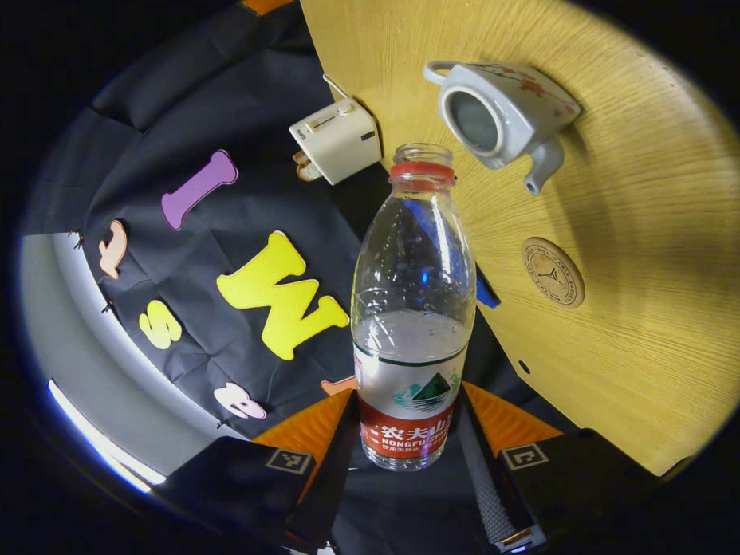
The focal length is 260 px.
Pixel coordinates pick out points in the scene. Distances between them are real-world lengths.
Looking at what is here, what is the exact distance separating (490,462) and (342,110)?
56.0 centimetres

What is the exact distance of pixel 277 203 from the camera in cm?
71.2

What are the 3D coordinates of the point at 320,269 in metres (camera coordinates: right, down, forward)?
(-0.144, -0.025, 0.733)

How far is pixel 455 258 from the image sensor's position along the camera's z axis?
0.10 meters

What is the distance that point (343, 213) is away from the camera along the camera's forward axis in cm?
71.1

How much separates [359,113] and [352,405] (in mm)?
511

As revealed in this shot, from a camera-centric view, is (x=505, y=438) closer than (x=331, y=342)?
Yes

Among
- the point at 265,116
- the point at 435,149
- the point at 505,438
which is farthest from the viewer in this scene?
the point at 265,116

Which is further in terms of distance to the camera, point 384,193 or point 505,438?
point 384,193

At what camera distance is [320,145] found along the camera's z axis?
0.41 metres

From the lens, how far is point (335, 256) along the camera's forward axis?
725 millimetres

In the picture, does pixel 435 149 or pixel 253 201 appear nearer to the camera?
pixel 435 149

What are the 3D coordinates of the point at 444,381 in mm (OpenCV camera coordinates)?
(33, 55, 106)

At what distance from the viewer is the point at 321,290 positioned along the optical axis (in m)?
0.74

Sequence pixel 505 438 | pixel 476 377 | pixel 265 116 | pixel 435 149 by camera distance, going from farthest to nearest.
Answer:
1. pixel 476 377
2. pixel 265 116
3. pixel 435 149
4. pixel 505 438

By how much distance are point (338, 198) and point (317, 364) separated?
1.976 feet

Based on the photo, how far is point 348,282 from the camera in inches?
28.94

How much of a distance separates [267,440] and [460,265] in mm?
123

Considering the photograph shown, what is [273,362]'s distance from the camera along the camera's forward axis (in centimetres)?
81.4

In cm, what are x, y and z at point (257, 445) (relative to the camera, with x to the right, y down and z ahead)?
(-4.8, 7.3, 7.2)

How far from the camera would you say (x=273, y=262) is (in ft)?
2.40

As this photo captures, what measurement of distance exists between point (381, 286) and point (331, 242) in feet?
2.09

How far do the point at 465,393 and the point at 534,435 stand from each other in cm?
5.2
